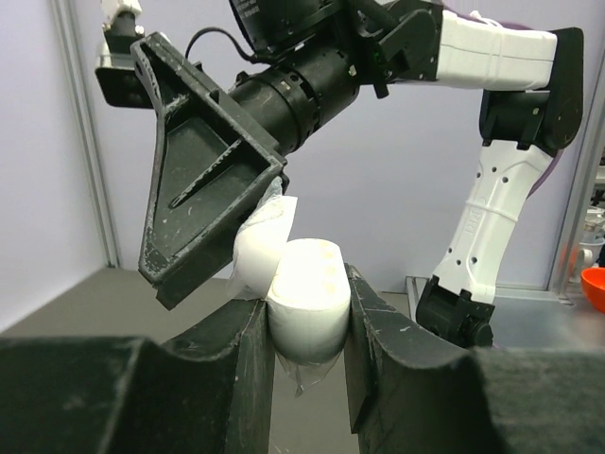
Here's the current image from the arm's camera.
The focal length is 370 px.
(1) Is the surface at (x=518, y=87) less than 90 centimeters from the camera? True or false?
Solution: True.
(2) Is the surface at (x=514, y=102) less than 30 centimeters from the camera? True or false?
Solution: False.
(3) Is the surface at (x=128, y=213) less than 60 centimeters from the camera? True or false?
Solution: False.
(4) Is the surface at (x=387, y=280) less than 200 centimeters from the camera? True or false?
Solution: True.
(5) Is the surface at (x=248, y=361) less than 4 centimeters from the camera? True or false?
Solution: False.
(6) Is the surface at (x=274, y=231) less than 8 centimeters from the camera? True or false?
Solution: False.
